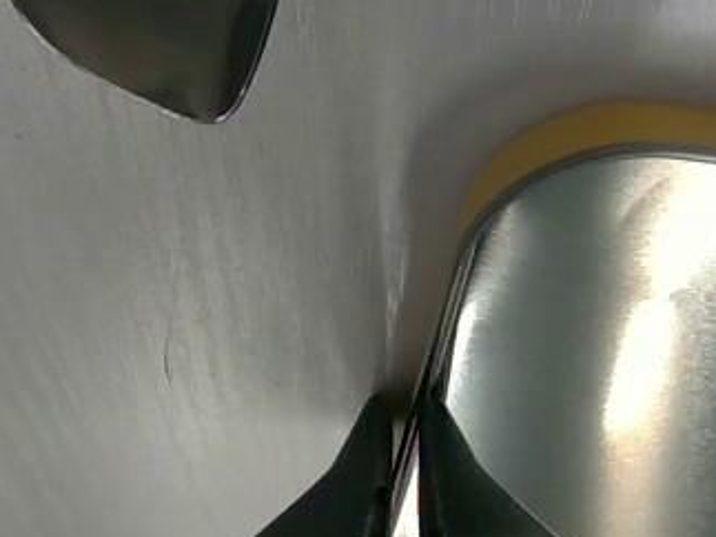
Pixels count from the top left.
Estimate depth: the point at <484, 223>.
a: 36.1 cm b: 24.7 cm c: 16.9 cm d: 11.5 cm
d

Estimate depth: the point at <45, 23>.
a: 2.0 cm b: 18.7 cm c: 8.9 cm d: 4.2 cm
c

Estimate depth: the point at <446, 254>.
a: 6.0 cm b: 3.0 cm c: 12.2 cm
c

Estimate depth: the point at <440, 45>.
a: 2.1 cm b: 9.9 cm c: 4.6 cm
b

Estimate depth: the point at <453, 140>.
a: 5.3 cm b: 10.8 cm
b

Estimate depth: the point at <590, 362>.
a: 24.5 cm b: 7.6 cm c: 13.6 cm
c

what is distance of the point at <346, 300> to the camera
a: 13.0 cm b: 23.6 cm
a

